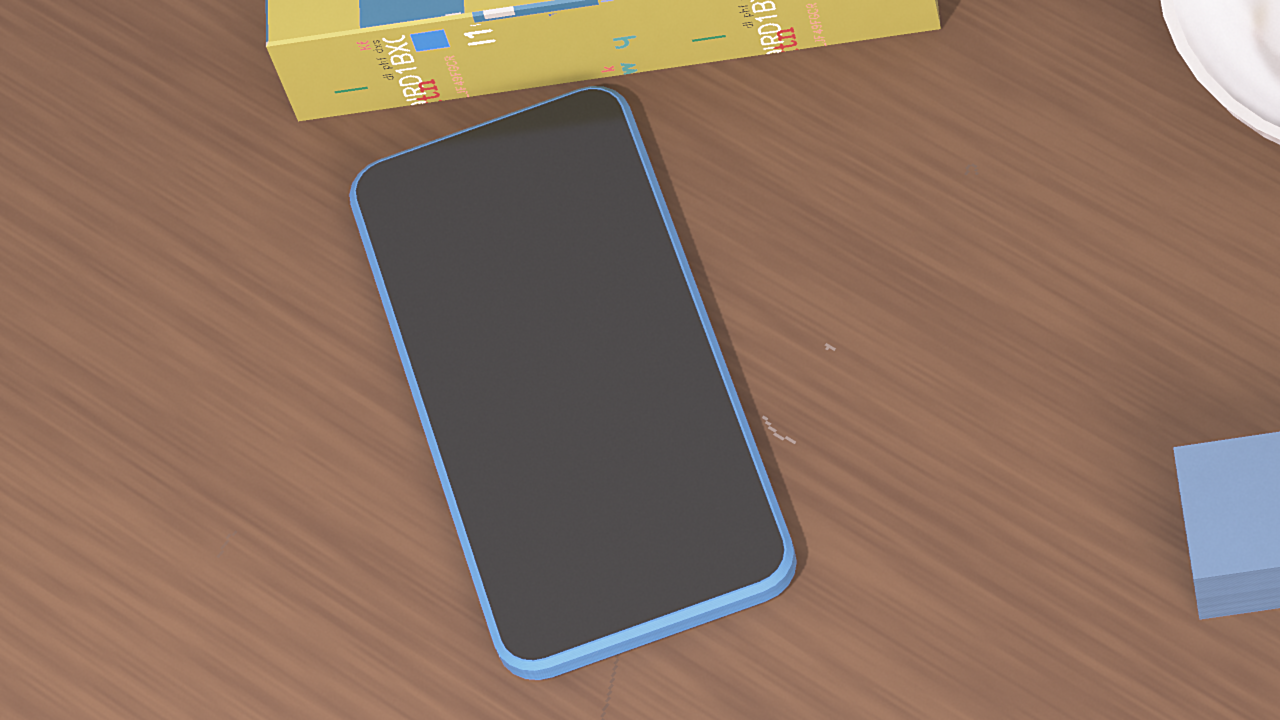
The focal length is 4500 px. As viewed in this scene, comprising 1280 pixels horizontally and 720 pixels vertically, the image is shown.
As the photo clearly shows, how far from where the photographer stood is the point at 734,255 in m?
1.124

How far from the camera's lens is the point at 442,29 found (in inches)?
44.67

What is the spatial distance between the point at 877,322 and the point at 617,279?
66mm

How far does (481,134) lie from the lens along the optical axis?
3.758ft

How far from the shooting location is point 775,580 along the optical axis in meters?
1.067

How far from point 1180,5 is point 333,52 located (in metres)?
0.214

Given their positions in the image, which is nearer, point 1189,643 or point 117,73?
point 1189,643

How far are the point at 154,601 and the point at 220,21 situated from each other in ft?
0.564

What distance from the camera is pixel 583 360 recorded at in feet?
3.629

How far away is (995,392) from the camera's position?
1.091 meters

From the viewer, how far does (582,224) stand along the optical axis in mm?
1126

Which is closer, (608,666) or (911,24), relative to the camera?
(608,666)

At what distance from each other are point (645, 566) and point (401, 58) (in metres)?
0.157

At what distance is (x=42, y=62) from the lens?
1.191 meters

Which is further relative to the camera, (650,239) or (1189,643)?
(650,239)

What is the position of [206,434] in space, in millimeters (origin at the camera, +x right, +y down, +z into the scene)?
(-108, 19, 1124)

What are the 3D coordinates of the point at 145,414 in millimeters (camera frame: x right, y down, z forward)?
(-124, 14, 1130)

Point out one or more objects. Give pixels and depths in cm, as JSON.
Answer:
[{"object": "phone", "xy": [570, 384], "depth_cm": 110.3}]
